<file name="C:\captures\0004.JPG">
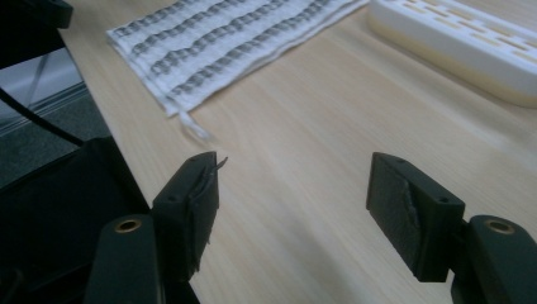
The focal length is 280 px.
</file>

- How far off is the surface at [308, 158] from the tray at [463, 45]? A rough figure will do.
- Approximately 14 cm.
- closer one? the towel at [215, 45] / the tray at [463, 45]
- The tray.
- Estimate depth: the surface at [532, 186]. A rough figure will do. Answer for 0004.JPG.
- Approximately 15 cm.
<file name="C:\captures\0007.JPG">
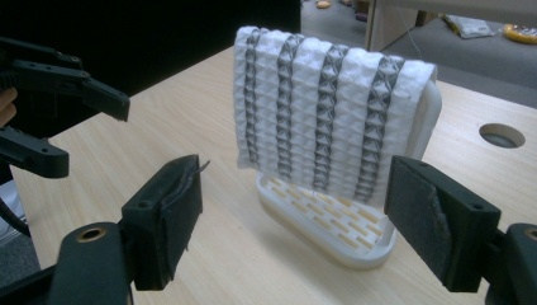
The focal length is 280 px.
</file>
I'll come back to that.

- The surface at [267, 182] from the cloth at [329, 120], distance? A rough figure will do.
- Approximately 16 cm.
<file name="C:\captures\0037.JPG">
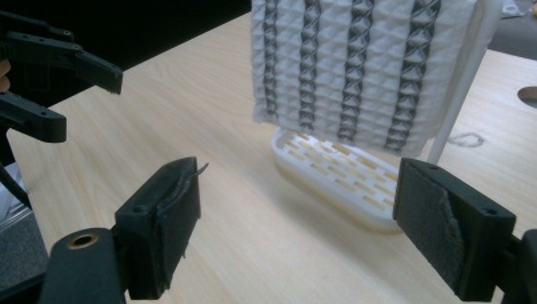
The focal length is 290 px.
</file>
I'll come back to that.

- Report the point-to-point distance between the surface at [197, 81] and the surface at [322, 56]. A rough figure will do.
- Approximately 32 cm.
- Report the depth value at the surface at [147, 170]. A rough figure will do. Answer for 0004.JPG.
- Approximately 17 cm.
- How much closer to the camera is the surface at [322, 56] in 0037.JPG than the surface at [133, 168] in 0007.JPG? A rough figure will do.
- 21 cm.
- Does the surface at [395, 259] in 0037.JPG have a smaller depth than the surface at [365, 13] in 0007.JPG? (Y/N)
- Y.
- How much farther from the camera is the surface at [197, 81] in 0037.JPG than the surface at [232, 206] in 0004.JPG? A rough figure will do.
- 31 cm.
